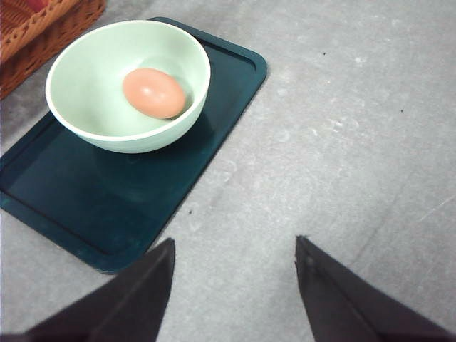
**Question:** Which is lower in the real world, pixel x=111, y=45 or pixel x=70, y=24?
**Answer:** Pixel x=70, y=24

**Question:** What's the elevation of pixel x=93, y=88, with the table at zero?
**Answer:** 0.029 meters

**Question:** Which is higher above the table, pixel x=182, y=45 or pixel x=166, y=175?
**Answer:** Pixel x=182, y=45

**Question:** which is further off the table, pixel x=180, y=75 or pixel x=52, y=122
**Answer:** Pixel x=180, y=75

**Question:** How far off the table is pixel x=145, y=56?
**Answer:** 0.034 meters

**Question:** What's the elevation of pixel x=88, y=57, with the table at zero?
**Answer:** 0.048 meters

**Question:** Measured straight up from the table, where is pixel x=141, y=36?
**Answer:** 0.050 meters

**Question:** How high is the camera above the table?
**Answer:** 0.262 meters

